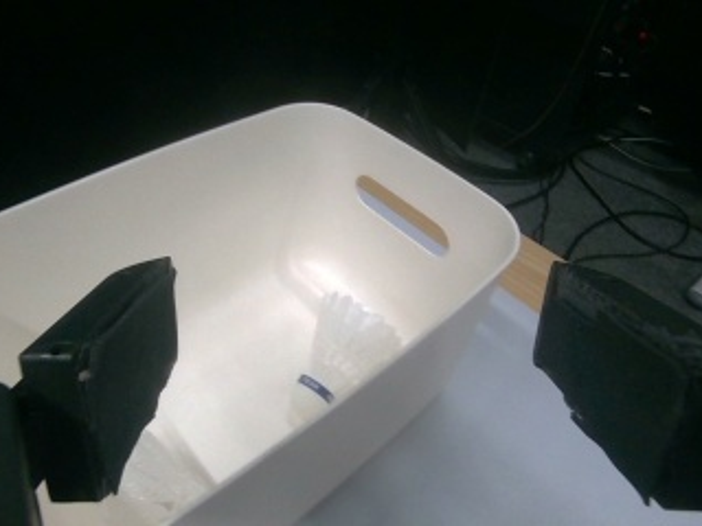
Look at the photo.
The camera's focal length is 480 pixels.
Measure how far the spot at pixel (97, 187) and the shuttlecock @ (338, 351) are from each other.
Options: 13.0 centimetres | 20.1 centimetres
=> 20.1 centimetres
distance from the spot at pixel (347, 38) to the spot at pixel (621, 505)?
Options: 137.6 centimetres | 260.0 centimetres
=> 137.6 centimetres
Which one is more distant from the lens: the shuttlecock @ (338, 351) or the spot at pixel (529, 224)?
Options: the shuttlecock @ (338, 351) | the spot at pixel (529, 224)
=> the spot at pixel (529, 224)
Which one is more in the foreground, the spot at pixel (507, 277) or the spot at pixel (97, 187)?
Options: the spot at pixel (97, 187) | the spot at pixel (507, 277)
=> the spot at pixel (97, 187)
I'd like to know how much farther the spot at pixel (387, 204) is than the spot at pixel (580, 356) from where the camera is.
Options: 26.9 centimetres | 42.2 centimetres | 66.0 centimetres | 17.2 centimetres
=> 42.2 centimetres
